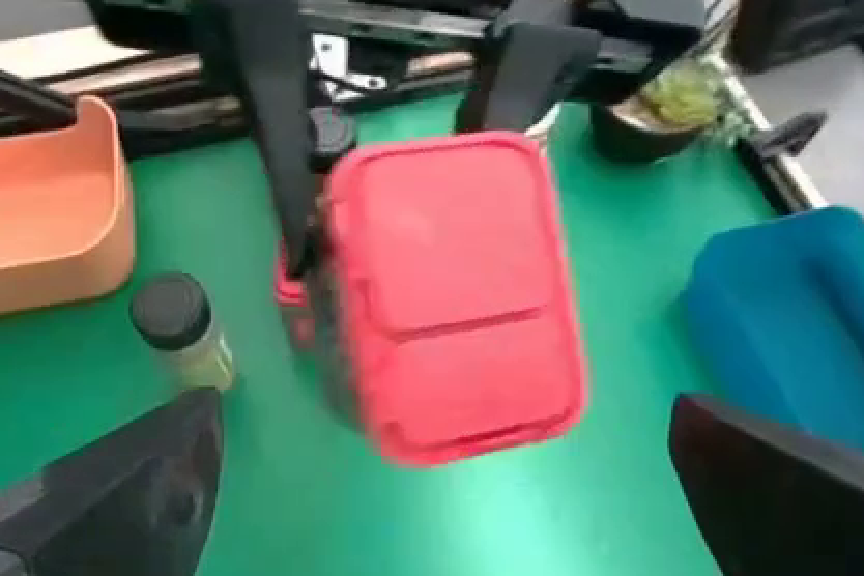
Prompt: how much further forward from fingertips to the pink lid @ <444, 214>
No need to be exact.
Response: 0.04 m.

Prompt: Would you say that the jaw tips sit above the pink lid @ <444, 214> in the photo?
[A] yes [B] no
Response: B

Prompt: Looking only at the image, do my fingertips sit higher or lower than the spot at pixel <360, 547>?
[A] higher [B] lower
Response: A

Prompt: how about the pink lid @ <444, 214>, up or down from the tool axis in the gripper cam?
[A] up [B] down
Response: A

